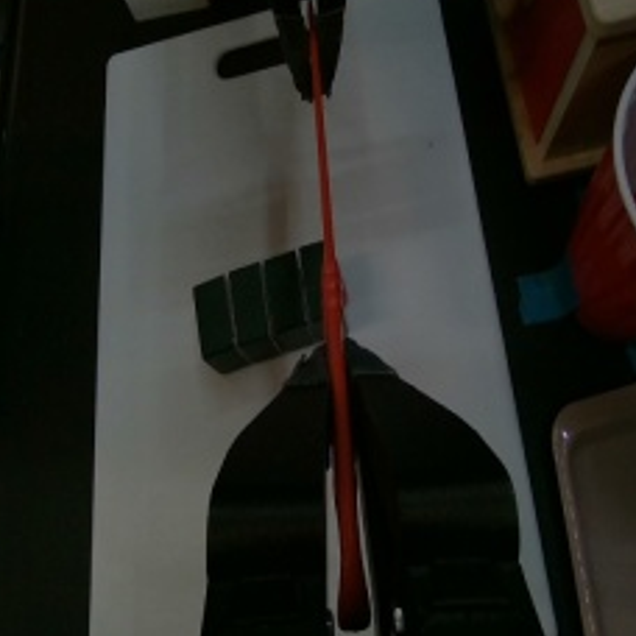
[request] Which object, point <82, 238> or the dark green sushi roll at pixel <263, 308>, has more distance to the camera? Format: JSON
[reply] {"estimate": "point <82, 238>"}
